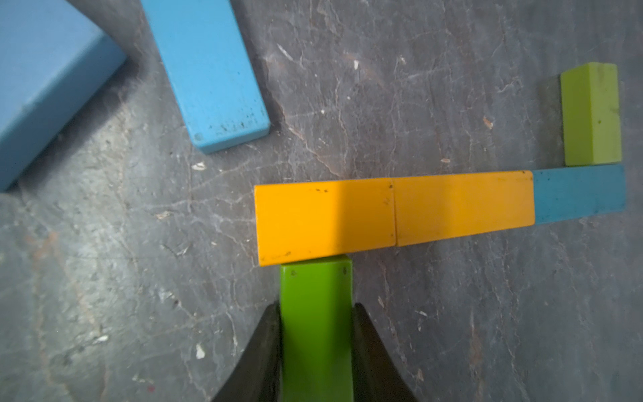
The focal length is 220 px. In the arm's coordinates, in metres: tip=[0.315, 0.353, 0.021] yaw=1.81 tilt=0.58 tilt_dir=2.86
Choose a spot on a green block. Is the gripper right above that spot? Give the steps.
Green block: at (579, 91)
Spot straight below the gripper: (317, 323)
Error right in the image: about 0.174 m
Error up in the image: about 0.116 m
Image right, in the arm's axes = (cos(yaw), sin(yaw)) = (cos(1.81), sin(1.81)) = (-0.237, 0.972)
Image up, in the arm's axes = (-sin(yaw), cos(yaw)) = (-0.972, -0.237)
Move = error right * image right + error up * image up = 0.174 * (-0.237, 0.972) + 0.116 * (-0.972, -0.237) = (-0.154, 0.142) m
Target = tip + move = (0.315, 0.353) + (-0.154, 0.142) = (0.161, 0.495) m
Length of the move = sqrt((-0.154)^2 + 0.142^2) = 0.209 m
Lined up (within 0.02 m)? 0.209 >= 0.02, so no
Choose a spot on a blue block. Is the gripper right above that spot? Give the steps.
Blue block: at (195, 29)
Spot straight below the gripper: (317, 323)
Error right in the image: about -0.049 m
Error up in the image: about 0.104 m
Image right, in the arm's axes = (cos(yaw), sin(yaw)) = (cos(1.81), sin(1.81)) = (-0.237, 0.972)
Image up, in the arm's axes = (-sin(yaw), cos(yaw)) = (-0.972, -0.237)
Move = error right * image right + error up * image up = -0.049 * (-0.237, 0.972) + 0.104 * (-0.972, -0.237) = (-0.089, -0.072) m
Target = tip + move = (0.315, 0.353) + (-0.089, -0.072) = (0.226, 0.281) m
Length of the move = sqrt((-0.089)^2 + (-0.072)^2) = 0.114 m
Lined up (within 0.02 m)? 0.114 >= 0.02, so no
